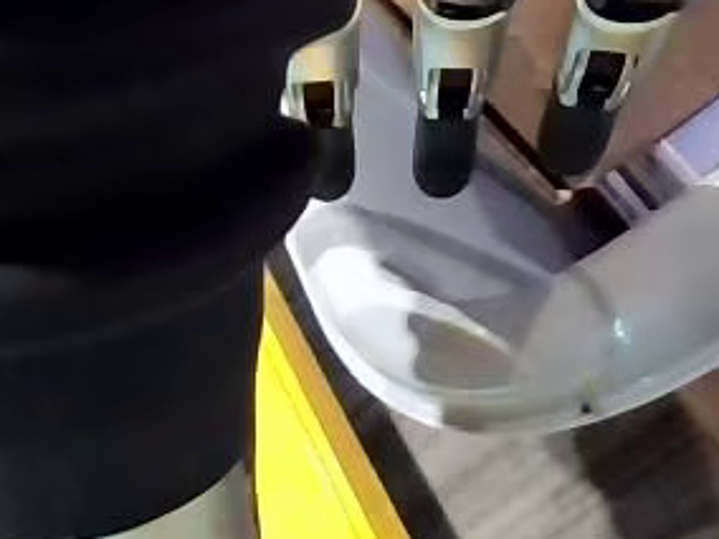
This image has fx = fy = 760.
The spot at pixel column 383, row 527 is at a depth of 52.9 cm.
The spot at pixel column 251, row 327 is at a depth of 6.4 cm.
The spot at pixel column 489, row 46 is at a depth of 13.2 cm.
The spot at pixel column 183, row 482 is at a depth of 6.1 cm.
